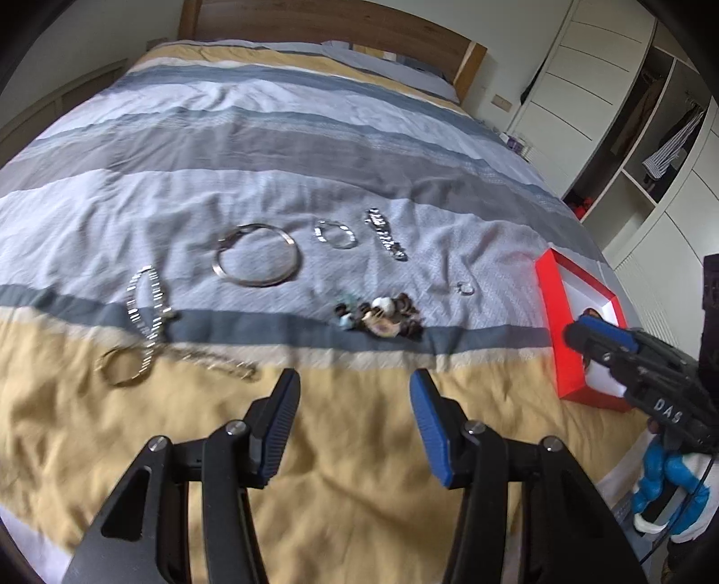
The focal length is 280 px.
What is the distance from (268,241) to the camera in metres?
0.221

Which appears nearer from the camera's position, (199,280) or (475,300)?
(199,280)

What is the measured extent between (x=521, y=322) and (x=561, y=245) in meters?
0.301

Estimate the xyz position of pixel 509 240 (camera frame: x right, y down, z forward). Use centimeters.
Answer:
(21.5, -8.7, 33.6)

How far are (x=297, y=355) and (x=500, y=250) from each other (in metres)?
0.283

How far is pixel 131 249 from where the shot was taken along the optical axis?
0.170m

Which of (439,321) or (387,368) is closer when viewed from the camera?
(387,368)

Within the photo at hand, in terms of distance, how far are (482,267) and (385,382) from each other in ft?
0.619

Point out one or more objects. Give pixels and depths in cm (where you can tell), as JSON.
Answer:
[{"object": "gold bangle", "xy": [122, 366]}, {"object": "silver link bracelet", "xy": [146, 306]}, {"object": "small ring", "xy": [466, 289]}, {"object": "red box", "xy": [571, 315], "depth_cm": 24.0}, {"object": "gold chain", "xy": [211, 360]}, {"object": "watch", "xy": [385, 234], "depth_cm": 27.6}]

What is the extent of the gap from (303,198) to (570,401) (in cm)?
35.6

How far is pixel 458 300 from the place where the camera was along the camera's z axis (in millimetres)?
245

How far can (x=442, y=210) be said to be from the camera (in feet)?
1.090

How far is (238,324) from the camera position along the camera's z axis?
170mm

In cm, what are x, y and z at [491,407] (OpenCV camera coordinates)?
(10.8, 8.4, 19.0)

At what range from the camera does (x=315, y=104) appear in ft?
1.612

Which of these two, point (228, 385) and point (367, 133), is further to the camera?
point (367, 133)

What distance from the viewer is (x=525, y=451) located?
0.066 m

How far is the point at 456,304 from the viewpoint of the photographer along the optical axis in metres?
0.242
